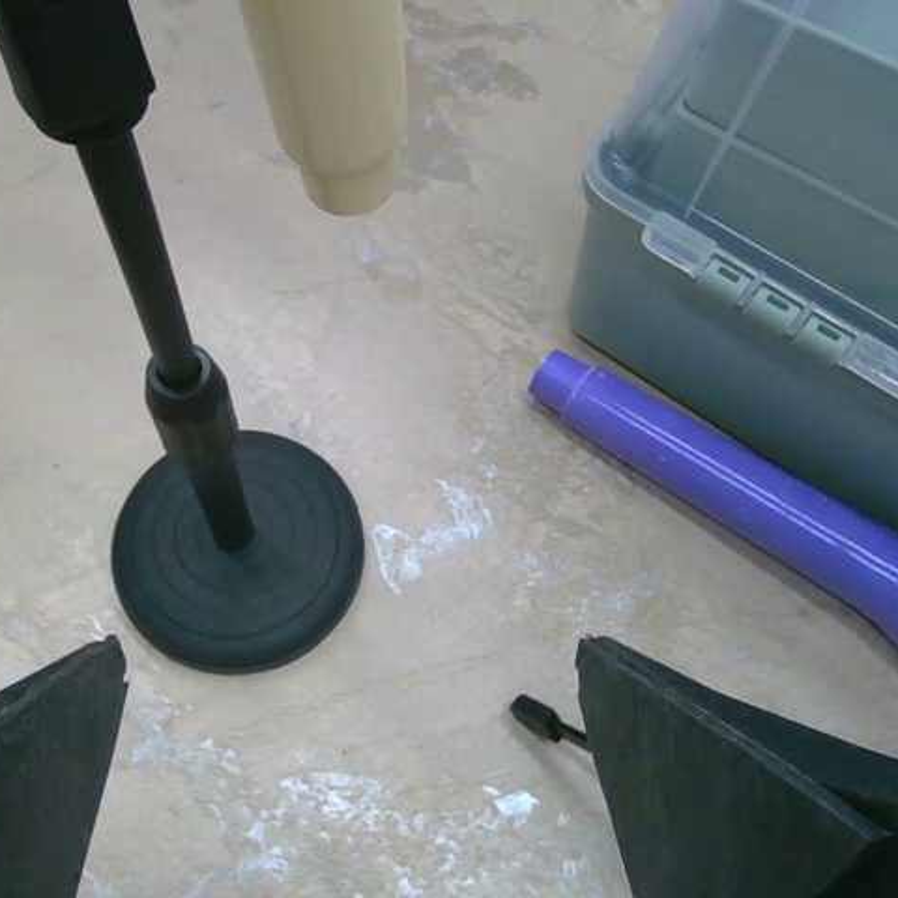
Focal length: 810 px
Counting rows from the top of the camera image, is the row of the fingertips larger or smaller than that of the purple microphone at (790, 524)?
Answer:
larger
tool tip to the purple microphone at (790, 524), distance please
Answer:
about 26.9 centimetres
